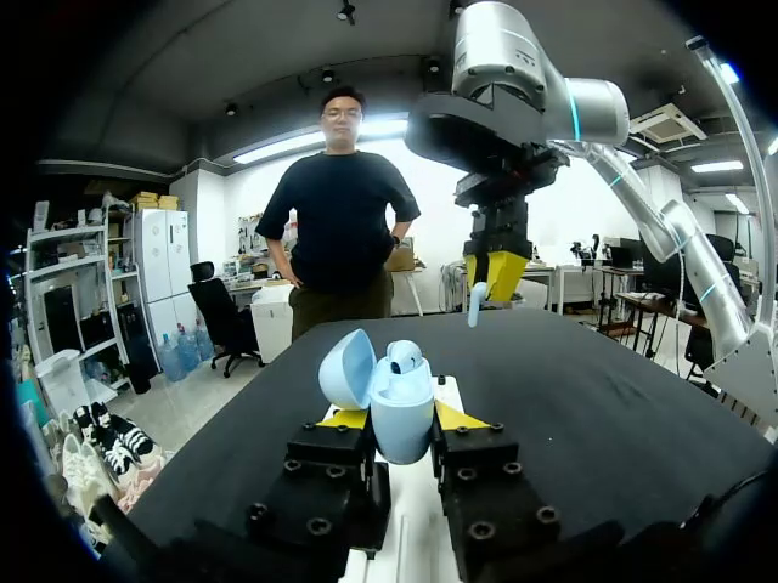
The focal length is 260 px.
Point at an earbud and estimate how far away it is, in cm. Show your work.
Pixel: (404, 352)
Edge pixels: (388, 361), (420, 349)
Apparent size = √((420 - 388)² + (361 - 349)²) = 34 px
Actual size ≈ 1.5 cm
Depth = focal length × actual size / apparent size = 260 × 1.5 / 34 = 11.5 cm
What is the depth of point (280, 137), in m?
2.375
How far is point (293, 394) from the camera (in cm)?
33.7
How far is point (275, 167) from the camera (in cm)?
289.9
